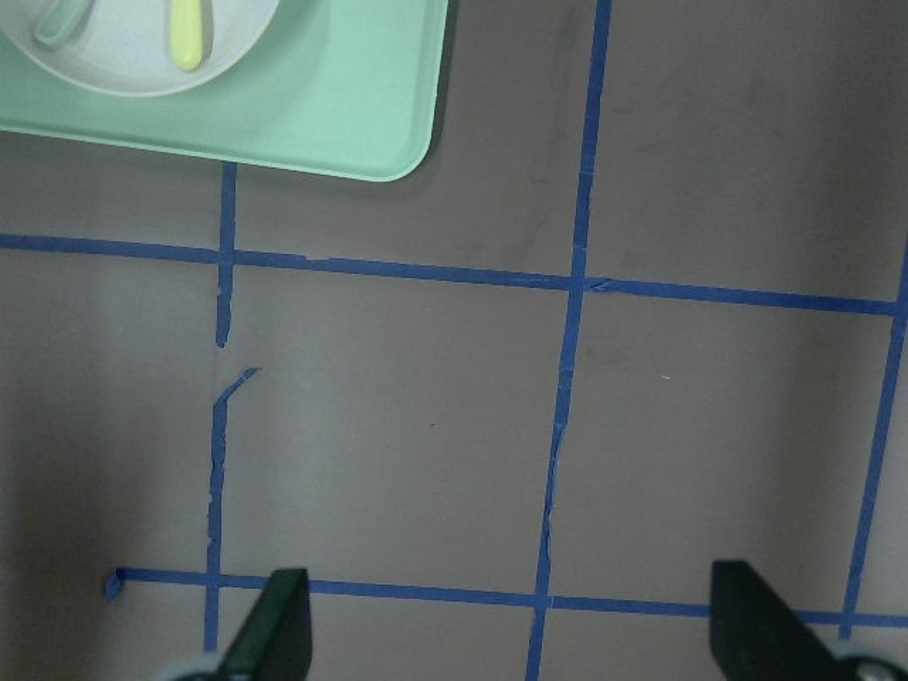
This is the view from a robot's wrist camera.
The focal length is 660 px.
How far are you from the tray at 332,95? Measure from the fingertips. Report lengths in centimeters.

37.4 cm.

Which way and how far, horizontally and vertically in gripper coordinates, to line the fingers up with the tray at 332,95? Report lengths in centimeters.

9.8 cm left / 19.4 cm up.

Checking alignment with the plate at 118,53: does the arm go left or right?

Left.

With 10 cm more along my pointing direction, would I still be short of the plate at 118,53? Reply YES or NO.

YES.

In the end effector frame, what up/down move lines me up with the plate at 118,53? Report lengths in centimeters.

22.1 cm up.

